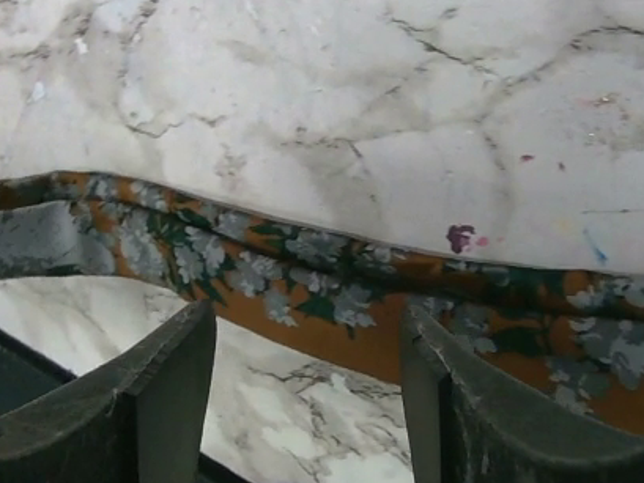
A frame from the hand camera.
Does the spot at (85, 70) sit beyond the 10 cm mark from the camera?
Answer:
yes
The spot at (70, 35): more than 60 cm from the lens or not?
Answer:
no
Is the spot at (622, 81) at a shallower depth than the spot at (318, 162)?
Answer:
yes
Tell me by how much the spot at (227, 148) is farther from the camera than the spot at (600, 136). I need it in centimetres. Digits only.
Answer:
7.2
